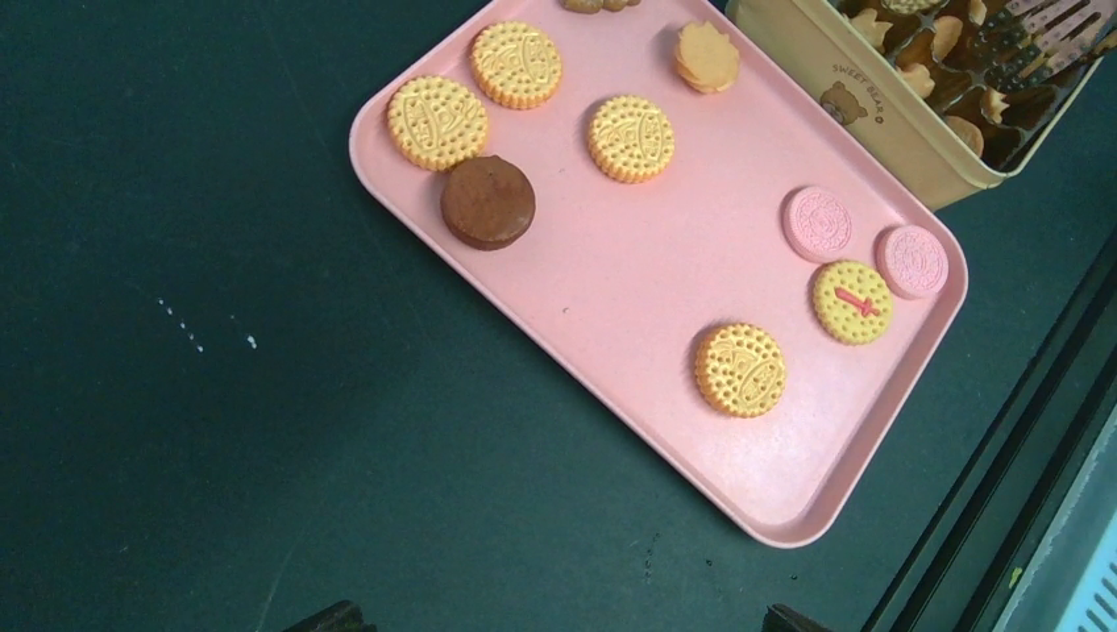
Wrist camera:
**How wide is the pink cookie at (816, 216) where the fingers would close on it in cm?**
I'd estimate 4.1 cm.

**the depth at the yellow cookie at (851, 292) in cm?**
Somewhere near 31.7 cm.

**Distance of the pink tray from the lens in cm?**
Depth: 30.0 cm.

